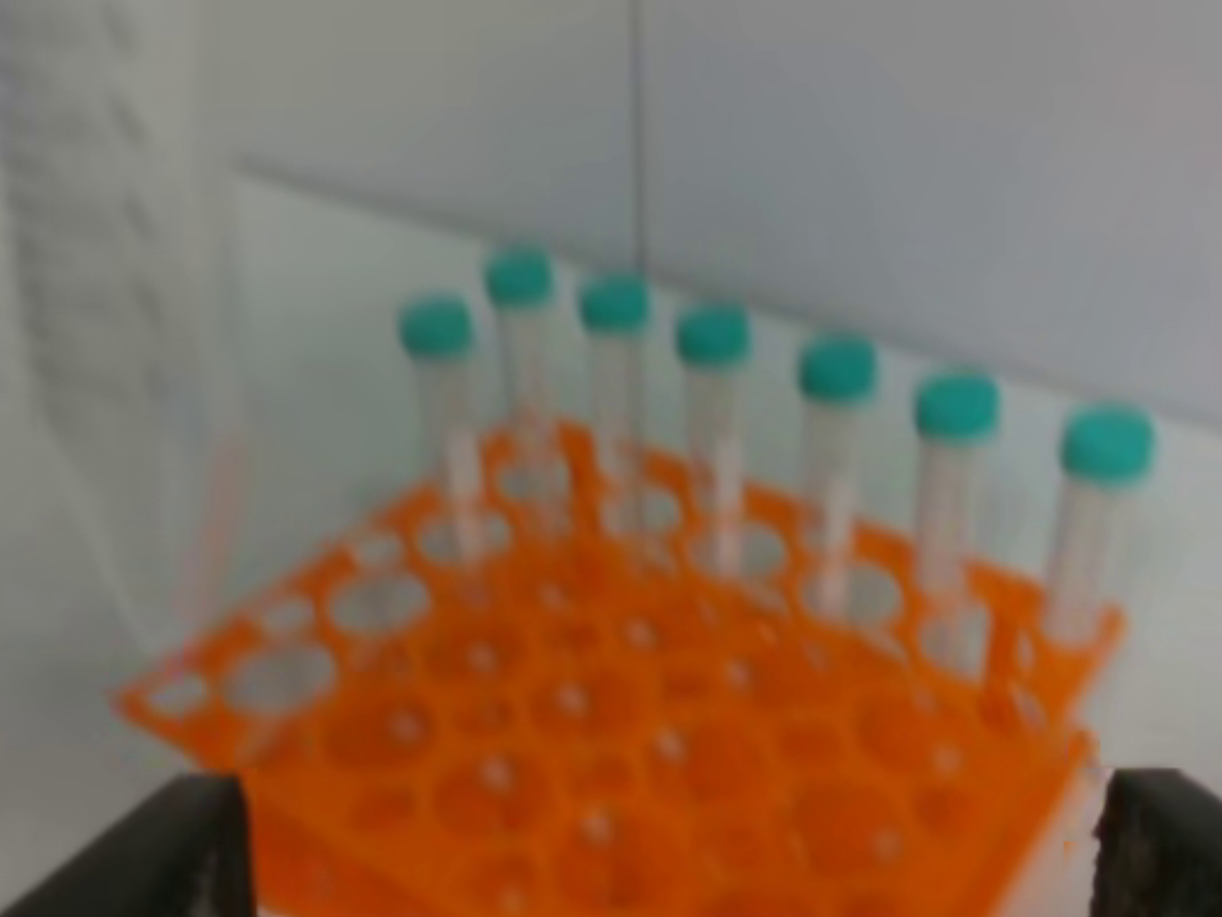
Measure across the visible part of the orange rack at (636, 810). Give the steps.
Real span ~ 21.4 cm
Edges: (223, 623), (999, 897)
Span in pixels = sqrt((999 - 223)**2 + (897 - 623)**2) = 823 px
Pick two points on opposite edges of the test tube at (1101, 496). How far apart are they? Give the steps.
Real span ~ 6.3 cm
Edges: (1084, 643), (1113, 404)
Span in pixels = sqrt((1113 - 1084)**2 + (643 - 404)**2) = 241 px
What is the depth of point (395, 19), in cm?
65.0
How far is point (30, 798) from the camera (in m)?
0.403
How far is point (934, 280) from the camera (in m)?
0.553
